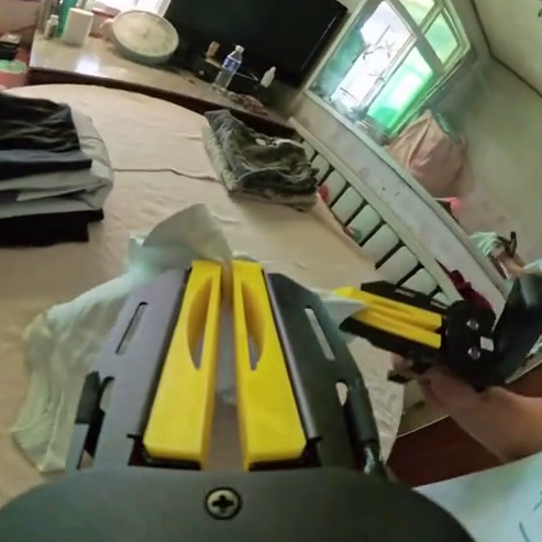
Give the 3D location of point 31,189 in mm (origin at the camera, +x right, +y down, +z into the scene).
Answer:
(-404, -140, 415)

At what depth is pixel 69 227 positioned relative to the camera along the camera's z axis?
0.514m

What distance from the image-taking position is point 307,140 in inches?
73.81

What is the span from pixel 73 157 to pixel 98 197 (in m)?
0.096

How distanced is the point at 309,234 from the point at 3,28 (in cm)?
187.4

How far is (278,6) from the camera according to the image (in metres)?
1.511

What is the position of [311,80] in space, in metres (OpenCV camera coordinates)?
(0.318, -1.314, 1.935)

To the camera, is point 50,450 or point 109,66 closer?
point 50,450

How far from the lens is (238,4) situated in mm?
1447

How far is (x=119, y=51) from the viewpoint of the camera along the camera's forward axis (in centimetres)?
122.5

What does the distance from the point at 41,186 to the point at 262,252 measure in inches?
23.02

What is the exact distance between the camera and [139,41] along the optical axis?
4.222ft

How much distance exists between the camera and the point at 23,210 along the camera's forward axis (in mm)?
427

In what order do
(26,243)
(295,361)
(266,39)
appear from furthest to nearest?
(266,39)
(26,243)
(295,361)

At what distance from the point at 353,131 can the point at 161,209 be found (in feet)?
4.902

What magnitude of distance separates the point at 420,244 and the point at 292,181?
0.888 metres

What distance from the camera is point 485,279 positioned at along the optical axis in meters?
1.428

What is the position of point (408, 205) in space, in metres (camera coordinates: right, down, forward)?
(0.777, -0.361, 1.648)

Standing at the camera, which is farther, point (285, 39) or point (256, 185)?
point (285, 39)

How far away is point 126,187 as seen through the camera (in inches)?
28.07

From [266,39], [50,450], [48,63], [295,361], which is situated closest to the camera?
[295,361]

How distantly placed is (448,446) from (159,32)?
9.908 feet

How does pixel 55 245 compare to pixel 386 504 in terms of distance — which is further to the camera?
pixel 55 245
